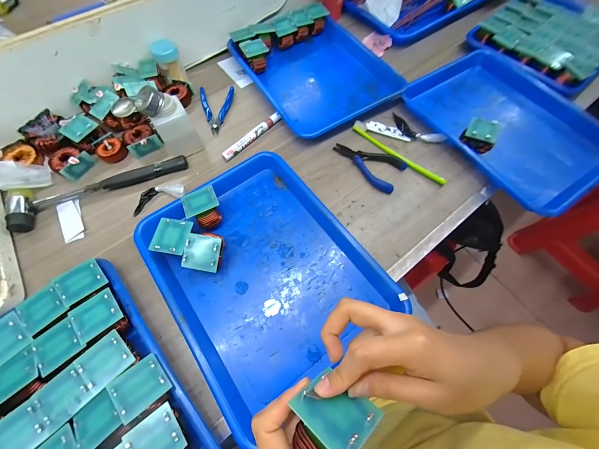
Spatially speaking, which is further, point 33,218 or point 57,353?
point 33,218

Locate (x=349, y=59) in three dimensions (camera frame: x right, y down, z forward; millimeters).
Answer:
(113, -376, 571)

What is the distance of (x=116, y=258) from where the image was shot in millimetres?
365

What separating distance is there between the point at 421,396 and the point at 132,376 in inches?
11.00

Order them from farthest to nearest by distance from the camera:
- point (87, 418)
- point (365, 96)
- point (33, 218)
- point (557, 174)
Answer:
1. point (557, 174)
2. point (365, 96)
3. point (33, 218)
4. point (87, 418)

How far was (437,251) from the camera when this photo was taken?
63.4 centimetres

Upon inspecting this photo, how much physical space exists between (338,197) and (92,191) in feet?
1.315

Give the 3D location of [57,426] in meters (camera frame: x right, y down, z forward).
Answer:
(-0.243, 0.202, 0.252)

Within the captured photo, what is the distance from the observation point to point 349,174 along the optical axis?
435 millimetres

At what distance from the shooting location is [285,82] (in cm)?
54.4

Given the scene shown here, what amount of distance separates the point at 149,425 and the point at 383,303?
290mm

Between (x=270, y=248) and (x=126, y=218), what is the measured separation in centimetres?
24.0

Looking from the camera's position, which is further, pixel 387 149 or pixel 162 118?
pixel 387 149

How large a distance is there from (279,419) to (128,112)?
1.399 ft

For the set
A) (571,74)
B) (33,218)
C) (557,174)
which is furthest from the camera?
(557,174)

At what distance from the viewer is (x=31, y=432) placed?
248 millimetres

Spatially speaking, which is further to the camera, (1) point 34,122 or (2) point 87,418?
(1) point 34,122

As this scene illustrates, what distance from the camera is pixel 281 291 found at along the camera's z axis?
0.348 meters

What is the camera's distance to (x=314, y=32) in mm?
602

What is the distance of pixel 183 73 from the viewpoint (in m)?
0.522

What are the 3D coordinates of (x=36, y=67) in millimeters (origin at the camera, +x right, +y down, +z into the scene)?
(-430, -257, 411)

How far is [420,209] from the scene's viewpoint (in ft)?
1.343

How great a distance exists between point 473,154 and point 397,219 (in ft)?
0.582
